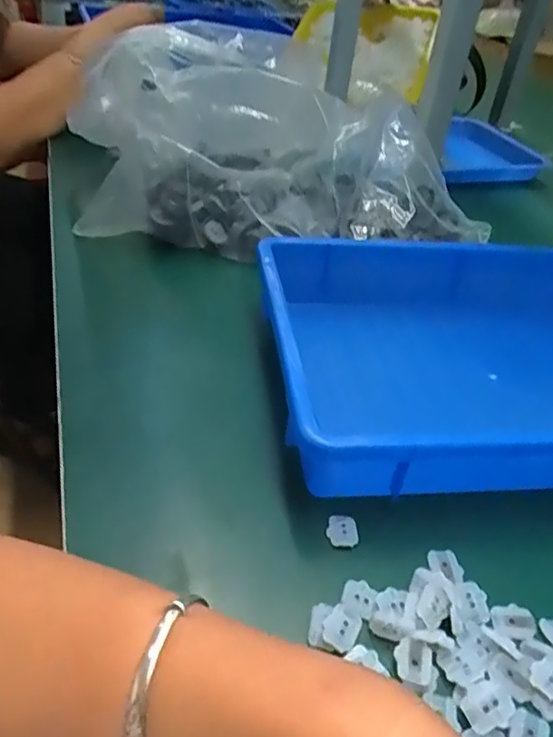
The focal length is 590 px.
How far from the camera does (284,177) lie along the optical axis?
62.7 centimetres

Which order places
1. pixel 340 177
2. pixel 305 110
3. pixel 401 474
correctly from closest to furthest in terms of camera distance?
pixel 401 474 < pixel 340 177 < pixel 305 110

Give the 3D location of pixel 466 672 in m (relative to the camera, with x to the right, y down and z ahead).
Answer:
(0.091, 0.145, 0.283)

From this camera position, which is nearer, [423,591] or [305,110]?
[423,591]

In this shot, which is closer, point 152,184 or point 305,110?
point 152,184

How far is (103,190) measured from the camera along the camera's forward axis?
0.60 metres

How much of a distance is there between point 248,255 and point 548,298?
30.3 centimetres

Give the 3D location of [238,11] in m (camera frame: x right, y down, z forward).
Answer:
(-0.142, -1.346, 2.227)

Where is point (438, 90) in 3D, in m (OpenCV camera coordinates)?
(0.189, -0.325, 0.690)

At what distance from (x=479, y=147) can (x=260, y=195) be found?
578 millimetres

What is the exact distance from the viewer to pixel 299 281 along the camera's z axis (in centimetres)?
51.8

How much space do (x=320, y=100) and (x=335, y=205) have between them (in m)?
0.11

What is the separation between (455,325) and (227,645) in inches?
18.30

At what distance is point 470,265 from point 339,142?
0.17 meters

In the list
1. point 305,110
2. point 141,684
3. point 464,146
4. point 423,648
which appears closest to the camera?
point 141,684

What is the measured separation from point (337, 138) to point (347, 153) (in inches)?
0.78

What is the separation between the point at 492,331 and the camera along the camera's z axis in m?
0.60

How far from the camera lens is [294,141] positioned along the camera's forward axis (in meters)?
0.81

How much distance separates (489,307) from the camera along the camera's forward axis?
0.59m

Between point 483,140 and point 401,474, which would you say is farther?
point 483,140

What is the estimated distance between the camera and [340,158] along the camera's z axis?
582 millimetres

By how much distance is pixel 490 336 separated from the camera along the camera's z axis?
606 millimetres

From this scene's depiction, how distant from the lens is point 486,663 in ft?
0.96
